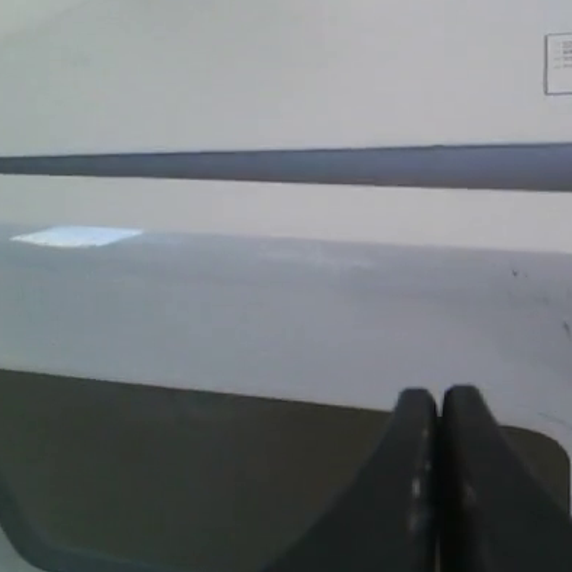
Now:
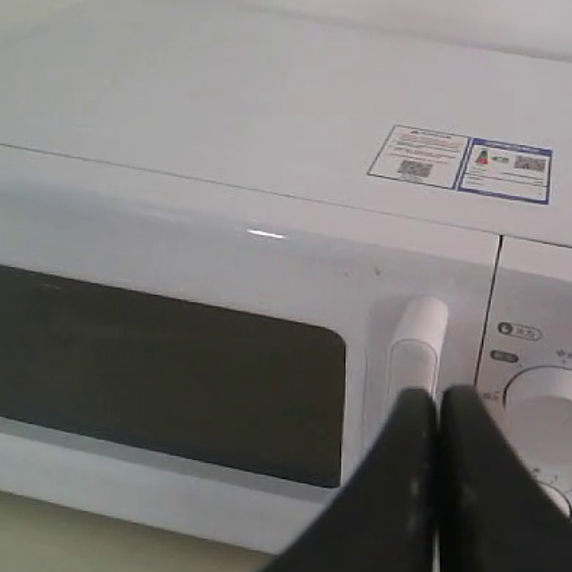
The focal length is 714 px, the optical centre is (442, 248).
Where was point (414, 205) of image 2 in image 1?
out of view
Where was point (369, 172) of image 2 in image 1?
[547, 91]
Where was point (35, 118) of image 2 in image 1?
[32, 122]
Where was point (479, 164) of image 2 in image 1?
out of view
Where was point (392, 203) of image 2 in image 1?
out of view
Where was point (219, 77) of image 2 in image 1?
[277, 36]
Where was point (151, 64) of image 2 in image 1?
[183, 40]
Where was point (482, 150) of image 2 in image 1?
out of view
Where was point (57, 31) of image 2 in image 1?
[57, 32]
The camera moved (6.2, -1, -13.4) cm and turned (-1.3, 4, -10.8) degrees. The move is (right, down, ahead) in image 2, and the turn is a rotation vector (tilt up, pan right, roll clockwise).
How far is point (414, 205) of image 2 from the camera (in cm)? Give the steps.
Same point in image 1: out of view, so can't triangulate
Estimated depth: about 33.4 cm
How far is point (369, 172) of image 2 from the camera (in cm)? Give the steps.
Same point in image 1: (547, 91)
Lens distortion: small
Without the rotation = (547, 91) rotated by (1.3, -4, 10.8) degrees = (526, 93)
Disparity in x = 526 - 369 = 157 px
Pixels from centre = 526 - 442 = 84 px
Depth = (focal length * move right - pixels from centre * move ahead) / disparity = (714 * 6.2 - 84 * (-13.4)) / 157 = (4426.8 - (-1125.6)) / 157 = 5552.4 / 157 = 35.4 cm
